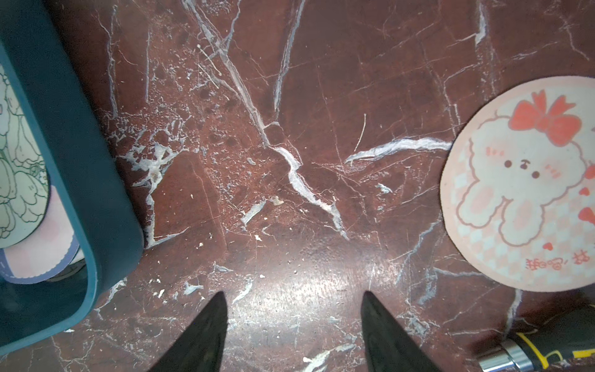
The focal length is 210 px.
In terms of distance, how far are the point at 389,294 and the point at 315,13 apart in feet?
0.870

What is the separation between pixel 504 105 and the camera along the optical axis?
0.183 m

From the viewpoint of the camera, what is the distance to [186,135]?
0.221 metres

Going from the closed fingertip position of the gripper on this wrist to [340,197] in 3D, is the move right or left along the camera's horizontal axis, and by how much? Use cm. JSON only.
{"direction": "right", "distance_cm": 4.8}

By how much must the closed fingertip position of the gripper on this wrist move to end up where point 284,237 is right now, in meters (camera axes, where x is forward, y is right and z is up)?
(0.125, -0.009, -0.003)

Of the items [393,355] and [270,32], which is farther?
[270,32]

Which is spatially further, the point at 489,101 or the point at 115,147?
the point at 115,147

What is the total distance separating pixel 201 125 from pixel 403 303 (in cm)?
27.0

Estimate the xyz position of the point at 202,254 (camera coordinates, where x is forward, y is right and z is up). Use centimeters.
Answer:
(23.3, -10.0, -7.4)

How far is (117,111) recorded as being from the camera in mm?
226

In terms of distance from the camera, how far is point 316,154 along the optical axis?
207 mm

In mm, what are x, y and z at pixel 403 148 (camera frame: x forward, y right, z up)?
(197, 106, 31)

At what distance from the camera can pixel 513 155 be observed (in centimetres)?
18.6

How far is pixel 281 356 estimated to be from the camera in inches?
9.26

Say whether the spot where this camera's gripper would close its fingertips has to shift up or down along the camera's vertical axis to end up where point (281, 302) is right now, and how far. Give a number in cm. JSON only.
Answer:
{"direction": "down", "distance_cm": 7.1}

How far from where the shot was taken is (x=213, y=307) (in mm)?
83

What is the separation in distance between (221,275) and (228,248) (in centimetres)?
3.2

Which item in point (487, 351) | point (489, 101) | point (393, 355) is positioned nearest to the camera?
point (393, 355)

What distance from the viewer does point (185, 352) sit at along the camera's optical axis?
6.3cm

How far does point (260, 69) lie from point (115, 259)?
21.0 centimetres

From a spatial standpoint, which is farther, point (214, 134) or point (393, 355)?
point (214, 134)

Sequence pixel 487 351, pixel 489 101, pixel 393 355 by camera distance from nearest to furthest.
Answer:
1. pixel 393 355
2. pixel 489 101
3. pixel 487 351

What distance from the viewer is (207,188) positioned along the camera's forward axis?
0.224 m

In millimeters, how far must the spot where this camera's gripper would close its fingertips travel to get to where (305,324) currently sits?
163

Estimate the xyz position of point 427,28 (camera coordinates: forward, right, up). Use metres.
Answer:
(0.185, 0.120, 0.128)

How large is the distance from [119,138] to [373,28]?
28.0 centimetres

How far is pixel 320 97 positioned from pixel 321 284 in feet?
0.581
